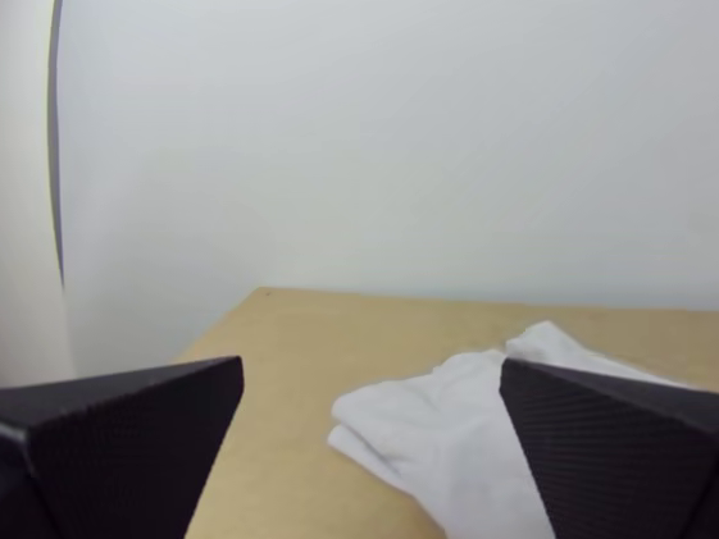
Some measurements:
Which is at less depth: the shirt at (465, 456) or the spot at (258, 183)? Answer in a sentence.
Between the spot at (258, 183) and the shirt at (465, 456), the nearer to the camera turns out to be the shirt at (465, 456).
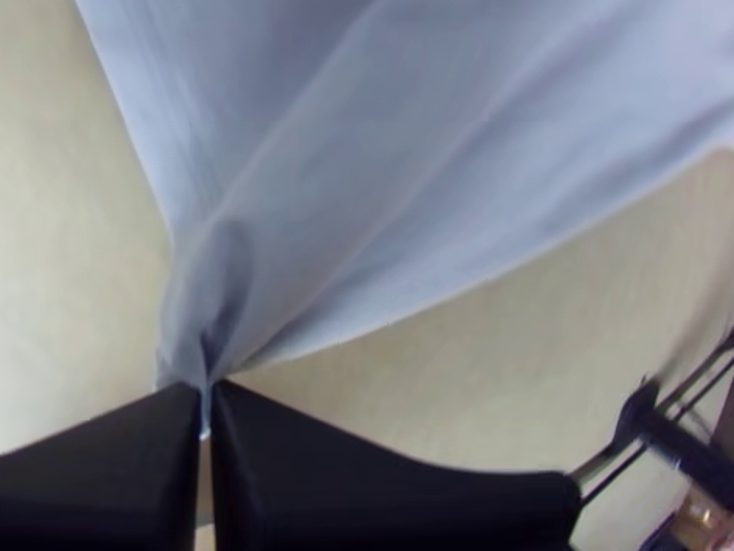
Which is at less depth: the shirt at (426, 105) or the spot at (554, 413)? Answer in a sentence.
Between the spot at (554, 413) and the shirt at (426, 105), the nearer to the camera turns out to be the shirt at (426, 105).
